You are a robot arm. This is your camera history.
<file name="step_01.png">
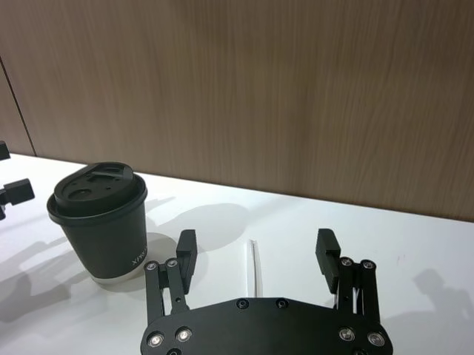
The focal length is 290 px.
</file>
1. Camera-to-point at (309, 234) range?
Close to 37.9 centimeters.
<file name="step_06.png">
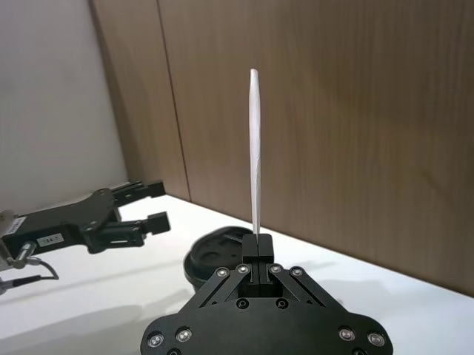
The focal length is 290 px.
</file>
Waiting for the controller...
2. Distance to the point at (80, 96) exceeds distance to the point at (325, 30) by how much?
Around 42.9 centimeters, I think.
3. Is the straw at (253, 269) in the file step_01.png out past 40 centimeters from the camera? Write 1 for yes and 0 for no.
0
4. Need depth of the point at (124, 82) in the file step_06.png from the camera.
Depth: 70.4 centimeters.
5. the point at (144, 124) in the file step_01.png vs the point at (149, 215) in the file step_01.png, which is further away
That would be the point at (144, 124) in the file step_01.png.
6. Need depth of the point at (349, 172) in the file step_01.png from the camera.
I'd estimate 41.1 centimeters.
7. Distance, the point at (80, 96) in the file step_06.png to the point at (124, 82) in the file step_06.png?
The distance is about 16.6 centimeters.
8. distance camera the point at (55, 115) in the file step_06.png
I'd say 74.9 centimeters.
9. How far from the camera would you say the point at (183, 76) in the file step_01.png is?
41.8 centimeters, roughly.
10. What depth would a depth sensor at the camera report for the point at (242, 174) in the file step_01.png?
About 46.9 centimeters from the camera.
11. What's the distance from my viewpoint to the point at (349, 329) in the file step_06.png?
Close to 10.3 centimeters.
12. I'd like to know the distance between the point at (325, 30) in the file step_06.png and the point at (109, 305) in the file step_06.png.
Roughly 45.1 centimeters in a straight line.
